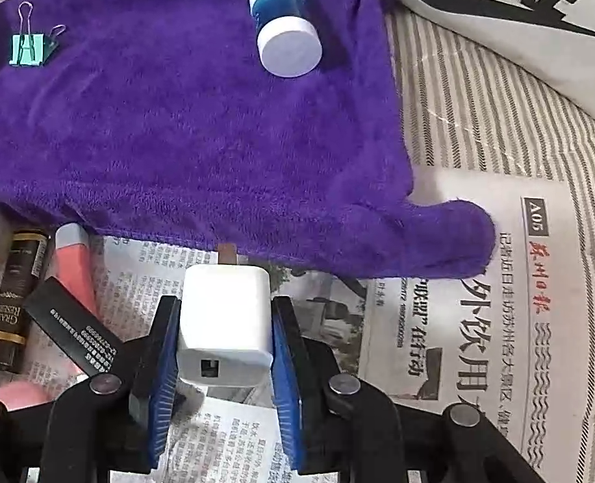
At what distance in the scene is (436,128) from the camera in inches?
8.41

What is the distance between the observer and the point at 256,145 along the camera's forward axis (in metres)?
0.202

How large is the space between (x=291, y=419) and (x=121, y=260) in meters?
0.135

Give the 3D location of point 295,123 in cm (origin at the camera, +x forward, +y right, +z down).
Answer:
(20.7, 0.0, -6.2)

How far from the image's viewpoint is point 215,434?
14.7 centimetres

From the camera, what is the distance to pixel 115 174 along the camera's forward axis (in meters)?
0.196

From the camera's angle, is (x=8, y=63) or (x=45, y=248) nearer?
(x=45, y=248)

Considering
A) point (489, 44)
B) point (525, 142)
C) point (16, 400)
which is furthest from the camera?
point (489, 44)

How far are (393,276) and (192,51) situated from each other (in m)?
0.190

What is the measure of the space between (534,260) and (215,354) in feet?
0.508

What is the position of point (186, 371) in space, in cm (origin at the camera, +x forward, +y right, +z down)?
(11.0, -3.1, 3.9)

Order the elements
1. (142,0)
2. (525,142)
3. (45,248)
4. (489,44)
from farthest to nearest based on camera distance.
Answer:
1. (142,0)
2. (489,44)
3. (525,142)
4. (45,248)

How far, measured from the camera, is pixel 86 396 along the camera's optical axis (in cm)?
6.7

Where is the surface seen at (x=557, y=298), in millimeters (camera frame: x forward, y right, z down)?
(163, 128, 30)

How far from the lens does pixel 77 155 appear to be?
0.662 ft

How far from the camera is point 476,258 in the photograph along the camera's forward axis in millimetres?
165

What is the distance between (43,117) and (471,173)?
0.871 feet

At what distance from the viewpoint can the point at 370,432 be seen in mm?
68

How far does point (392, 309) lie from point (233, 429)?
8.3 cm

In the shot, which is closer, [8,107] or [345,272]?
[345,272]

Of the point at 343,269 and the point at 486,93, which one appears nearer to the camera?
the point at 343,269

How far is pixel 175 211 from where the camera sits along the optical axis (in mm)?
152

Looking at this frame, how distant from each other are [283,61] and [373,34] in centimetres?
5.5
